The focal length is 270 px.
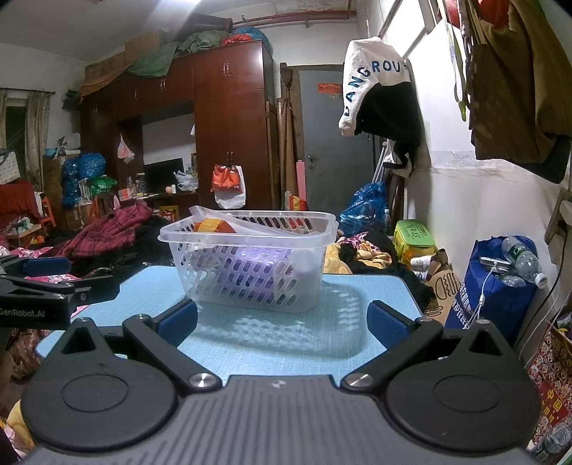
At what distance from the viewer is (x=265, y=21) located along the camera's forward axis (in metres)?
2.515

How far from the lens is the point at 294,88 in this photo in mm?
2741

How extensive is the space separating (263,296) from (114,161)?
341.4 cm

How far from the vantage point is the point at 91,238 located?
4.109 ft

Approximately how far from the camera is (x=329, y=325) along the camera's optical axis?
0.375m

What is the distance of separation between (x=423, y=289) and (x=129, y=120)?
3627 mm

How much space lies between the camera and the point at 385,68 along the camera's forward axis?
123.6cm

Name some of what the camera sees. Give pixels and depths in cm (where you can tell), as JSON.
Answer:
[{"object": "water bottle", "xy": [513, 282]}, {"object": "wardrobe", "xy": [200, 143], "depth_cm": 263.4}]

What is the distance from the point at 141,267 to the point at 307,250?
1123 mm

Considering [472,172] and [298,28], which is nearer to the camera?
[472,172]

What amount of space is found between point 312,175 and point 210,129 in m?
1.202

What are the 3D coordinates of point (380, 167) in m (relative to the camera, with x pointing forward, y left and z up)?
(1.931, -0.768, 0.554)

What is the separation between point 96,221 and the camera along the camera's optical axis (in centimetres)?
141.7

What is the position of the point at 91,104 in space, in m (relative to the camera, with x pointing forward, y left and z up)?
(2.677, 2.686, 1.885)

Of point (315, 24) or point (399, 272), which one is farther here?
point (315, 24)

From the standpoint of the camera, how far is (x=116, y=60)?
8.107ft

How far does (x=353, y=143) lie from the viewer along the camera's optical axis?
8.903ft
